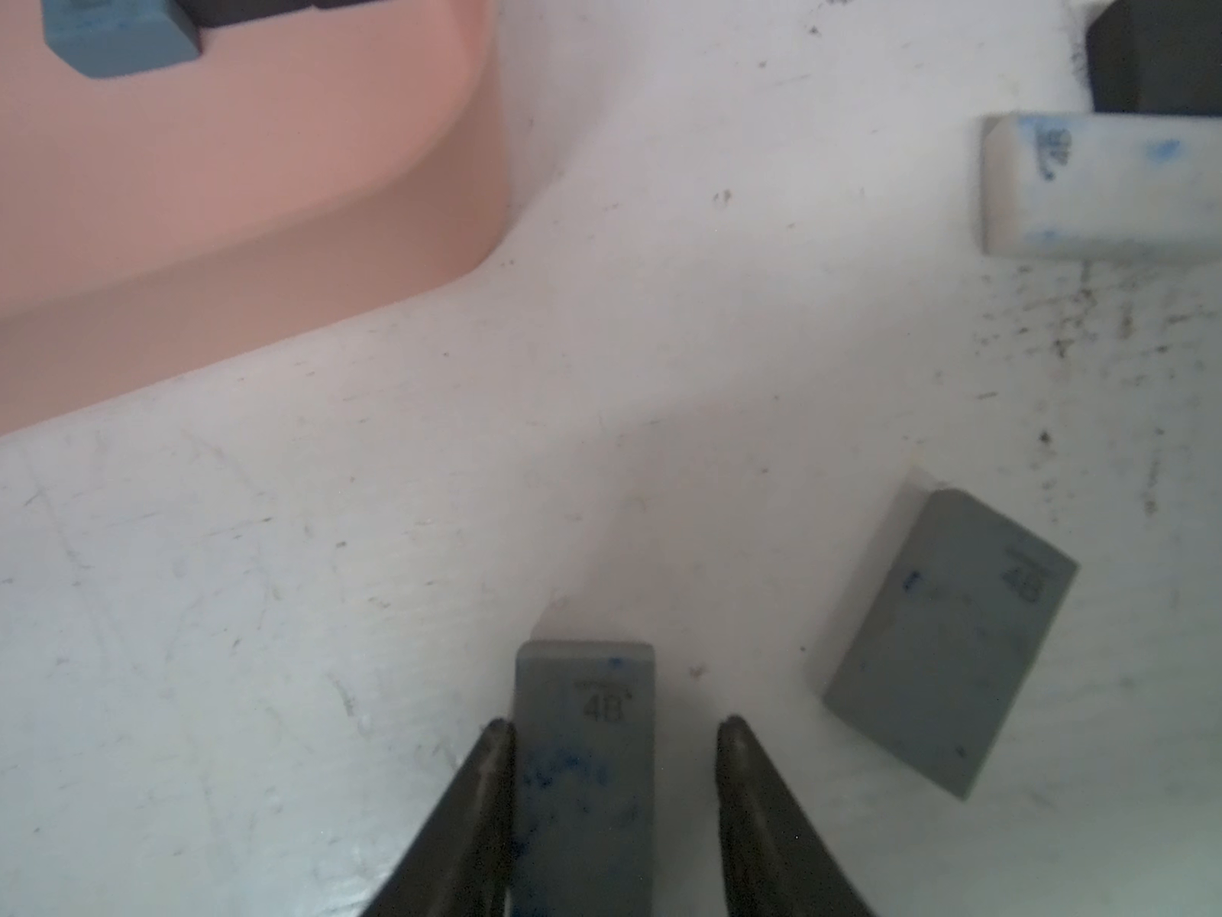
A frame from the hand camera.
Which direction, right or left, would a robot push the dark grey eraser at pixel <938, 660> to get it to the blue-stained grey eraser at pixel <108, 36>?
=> left
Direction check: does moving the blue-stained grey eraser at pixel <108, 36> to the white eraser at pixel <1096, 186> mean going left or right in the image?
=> right
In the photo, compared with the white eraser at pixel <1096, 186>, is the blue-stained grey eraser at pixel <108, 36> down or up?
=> up
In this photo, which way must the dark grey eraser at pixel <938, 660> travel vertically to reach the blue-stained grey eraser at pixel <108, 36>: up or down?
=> up
